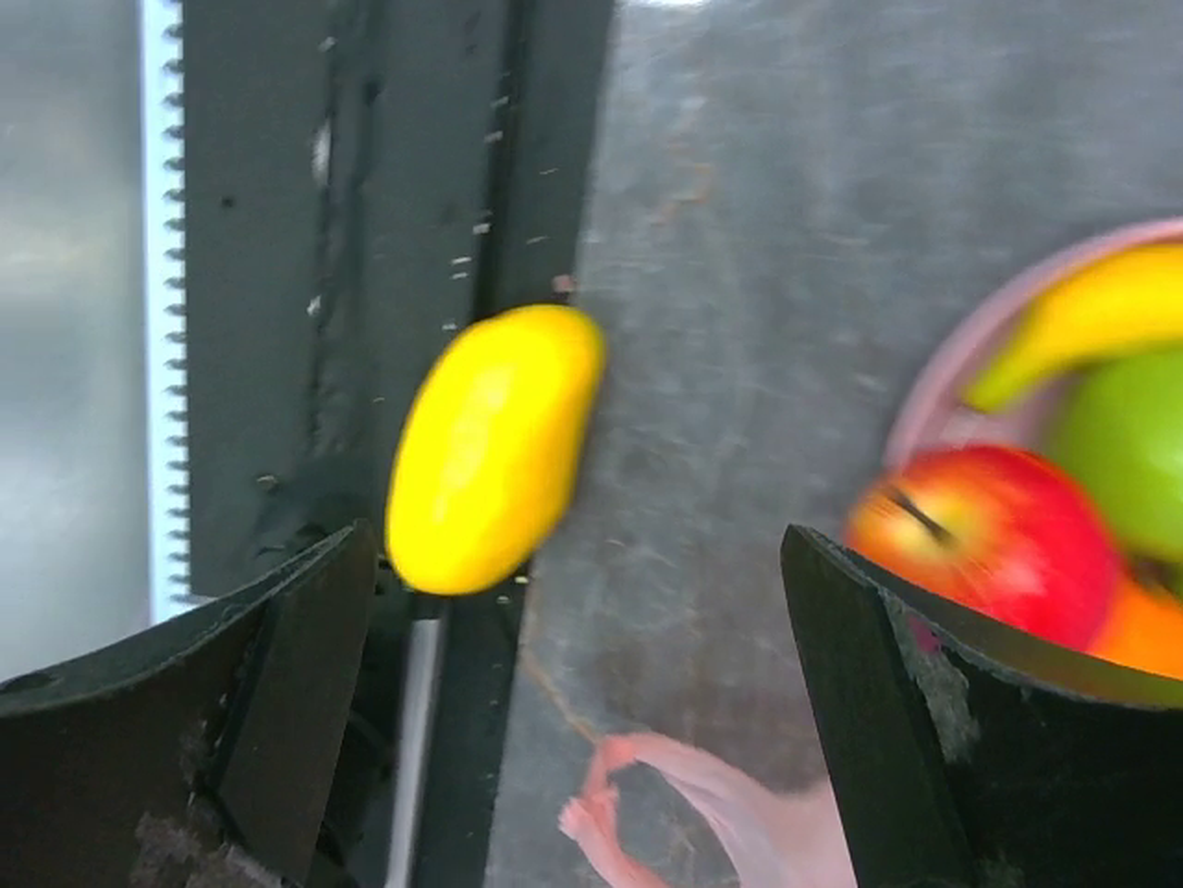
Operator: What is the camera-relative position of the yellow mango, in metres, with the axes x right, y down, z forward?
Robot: (-0.034, 0.005, 0.247)
